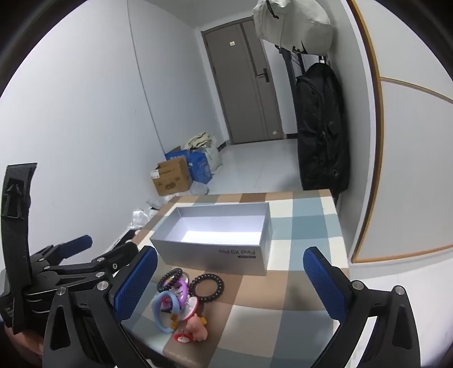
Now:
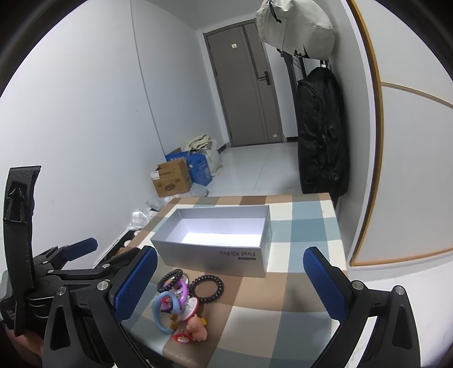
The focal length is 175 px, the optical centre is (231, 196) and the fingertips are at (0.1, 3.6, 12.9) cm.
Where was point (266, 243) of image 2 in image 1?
[266, 240]
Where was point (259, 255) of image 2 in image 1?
[259, 253]
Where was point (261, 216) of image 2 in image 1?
[261, 214]
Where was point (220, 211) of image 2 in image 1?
[220, 209]
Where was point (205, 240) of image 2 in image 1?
[204, 238]
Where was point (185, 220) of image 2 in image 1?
[184, 219]
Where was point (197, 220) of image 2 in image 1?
[197, 218]
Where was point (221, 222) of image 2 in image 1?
[221, 220]
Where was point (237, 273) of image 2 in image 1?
[238, 272]
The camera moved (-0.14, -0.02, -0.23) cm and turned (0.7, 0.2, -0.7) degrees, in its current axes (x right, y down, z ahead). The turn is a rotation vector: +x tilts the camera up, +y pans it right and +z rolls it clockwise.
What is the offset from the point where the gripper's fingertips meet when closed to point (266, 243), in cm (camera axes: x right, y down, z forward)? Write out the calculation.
In image 1: (266, 240)
Lens distortion: small
Without the rotation = (266, 240) rotated by (-0.7, -0.2, 0.7) degrees = (265, 243)
Disparity in x = 265 - 266 = -1 px, too small to triangulate
Depth by eye ≈ 24.6 cm
Right of the camera ≈ 5.2 cm
Down from the camera ≈ 6.8 cm
Offset = (right, down, depth) - fingertips = (5.2, 6.8, 24.6) - (0.1, 3.6, 12.9) = (5.1, 3.2, 11.7) cm
Between the fingers? no
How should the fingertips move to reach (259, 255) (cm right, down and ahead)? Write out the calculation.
In image 1: (259, 253)
Lens distortion: small
Without the rotation = (259, 253) rotated by (-0.7, -0.2, 0.7) degrees = (258, 256)
Disparity in x = 258 - 259 = -1 px, too small to triangulate
Depth by eye ≈ 20.7 cm
Right of the camera ≈ 3.5 cm
Down from the camera ≈ 7.3 cm
Offset = (right, down, depth) - fingertips = (3.5, 7.3, 20.7) - (0.1, 3.6, 12.9) = (3.4, 3.7, 7.8) cm
Between the fingers? no
